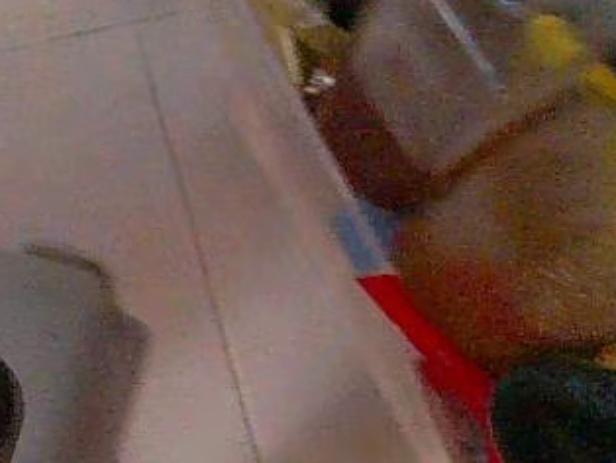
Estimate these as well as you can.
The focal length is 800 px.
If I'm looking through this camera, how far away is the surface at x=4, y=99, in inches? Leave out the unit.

20.1

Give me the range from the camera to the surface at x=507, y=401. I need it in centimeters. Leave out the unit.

10.3

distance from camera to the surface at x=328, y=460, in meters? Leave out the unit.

0.495

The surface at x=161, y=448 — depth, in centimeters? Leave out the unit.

48.0

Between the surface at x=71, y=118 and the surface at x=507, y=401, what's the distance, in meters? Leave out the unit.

0.460

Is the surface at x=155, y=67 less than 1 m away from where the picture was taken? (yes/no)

Yes

